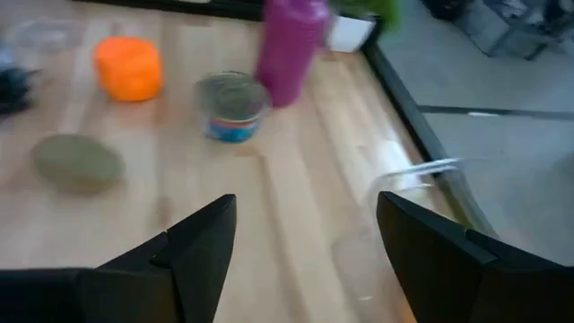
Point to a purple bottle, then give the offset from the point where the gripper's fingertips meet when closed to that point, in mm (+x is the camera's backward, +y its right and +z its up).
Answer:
[289,45], offset (-219, -7, 146)

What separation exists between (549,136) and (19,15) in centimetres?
292.2

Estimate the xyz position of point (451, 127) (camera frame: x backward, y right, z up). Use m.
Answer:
(-1.928, 1.102, 0.204)

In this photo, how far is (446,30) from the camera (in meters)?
2.837

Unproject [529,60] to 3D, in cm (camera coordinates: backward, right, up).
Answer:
(-289.1, 244.3, 98.0)

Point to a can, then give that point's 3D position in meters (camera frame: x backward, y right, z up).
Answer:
[231,109], at (-0.329, -0.061, 0.055)

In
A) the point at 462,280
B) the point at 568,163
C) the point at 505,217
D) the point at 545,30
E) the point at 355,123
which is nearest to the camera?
the point at 462,280

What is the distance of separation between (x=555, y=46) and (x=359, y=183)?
3.994 m

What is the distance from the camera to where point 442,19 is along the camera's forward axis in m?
2.960

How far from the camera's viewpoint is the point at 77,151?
0.253 meters

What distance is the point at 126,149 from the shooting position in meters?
0.313

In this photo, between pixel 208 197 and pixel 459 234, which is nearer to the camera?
pixel 459 234

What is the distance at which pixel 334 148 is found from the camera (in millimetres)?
389

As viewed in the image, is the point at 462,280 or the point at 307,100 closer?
the point at 462,280

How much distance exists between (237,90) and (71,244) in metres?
0.224

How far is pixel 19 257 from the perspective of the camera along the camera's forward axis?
233 mm

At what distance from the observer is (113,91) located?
13.01 inches

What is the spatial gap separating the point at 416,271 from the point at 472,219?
13.26 inches

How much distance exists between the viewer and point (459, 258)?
0.064 metres
